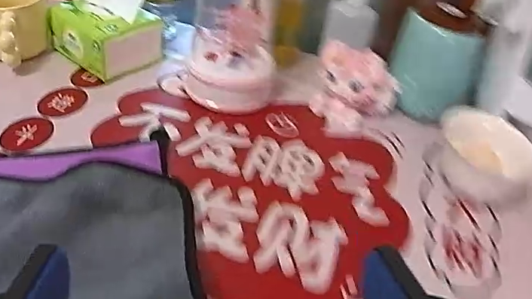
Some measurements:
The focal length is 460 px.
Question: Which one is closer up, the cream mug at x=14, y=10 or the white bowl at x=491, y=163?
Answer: The white bowl.

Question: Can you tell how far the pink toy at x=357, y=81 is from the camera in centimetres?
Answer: 49.4 centimetres.

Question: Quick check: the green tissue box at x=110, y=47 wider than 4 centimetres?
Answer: Yes.

